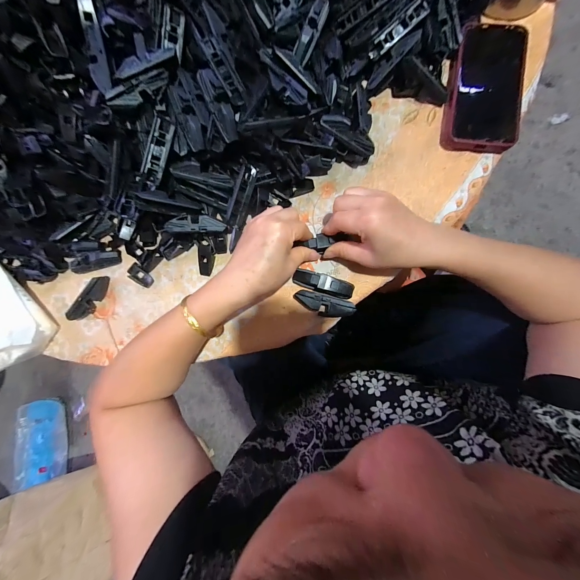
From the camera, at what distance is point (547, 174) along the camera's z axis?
0.86m

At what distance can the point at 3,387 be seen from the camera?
1.18 metres

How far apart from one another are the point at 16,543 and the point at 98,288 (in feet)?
3.20

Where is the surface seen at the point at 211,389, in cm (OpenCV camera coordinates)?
(-34.5, 43.7, 107.0)

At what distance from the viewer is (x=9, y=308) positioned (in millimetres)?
326

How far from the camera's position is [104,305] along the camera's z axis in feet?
1.12

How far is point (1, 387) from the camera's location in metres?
1.19

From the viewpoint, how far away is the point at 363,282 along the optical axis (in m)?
0.30

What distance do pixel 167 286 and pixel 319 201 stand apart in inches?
9.25

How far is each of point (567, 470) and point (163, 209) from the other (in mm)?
430

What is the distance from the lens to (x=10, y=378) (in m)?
1.18

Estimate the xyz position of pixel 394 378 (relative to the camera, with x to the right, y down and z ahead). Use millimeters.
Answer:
(138, 117, 321)

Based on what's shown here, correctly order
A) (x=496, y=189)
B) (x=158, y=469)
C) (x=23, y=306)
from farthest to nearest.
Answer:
(x=496, y=189)
(x=23, y=306)
(x=158, y=469)

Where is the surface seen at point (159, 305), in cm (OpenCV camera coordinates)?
(-18.0, 2.1, 33.6)

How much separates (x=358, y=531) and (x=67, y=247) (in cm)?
43.6

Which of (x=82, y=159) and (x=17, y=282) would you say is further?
(x=17, y=282)

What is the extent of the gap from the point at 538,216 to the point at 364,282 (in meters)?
1.05

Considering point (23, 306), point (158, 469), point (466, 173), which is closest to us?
point (158, 469)

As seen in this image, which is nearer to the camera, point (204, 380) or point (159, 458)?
point (159, 458)

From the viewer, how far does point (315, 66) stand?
1.001ft

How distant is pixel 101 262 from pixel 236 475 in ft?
1.05

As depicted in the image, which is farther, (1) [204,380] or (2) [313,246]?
(1) [204,380]

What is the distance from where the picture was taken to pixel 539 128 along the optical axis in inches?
33.67
